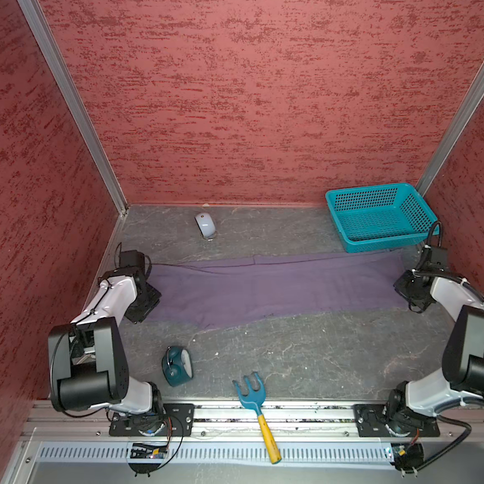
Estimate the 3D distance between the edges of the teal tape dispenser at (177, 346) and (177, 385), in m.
0.10
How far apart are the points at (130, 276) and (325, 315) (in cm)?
59.7
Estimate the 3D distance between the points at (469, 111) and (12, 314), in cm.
138.1
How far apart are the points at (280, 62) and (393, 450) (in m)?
1.04
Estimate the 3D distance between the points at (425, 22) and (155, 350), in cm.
114.1
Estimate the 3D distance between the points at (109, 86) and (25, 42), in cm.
20.7
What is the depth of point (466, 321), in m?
0.48
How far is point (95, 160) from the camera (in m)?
1.07
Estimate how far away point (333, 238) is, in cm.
113.9
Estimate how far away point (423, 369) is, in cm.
84.1
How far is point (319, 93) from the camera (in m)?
0.91
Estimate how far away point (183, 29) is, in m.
0.77
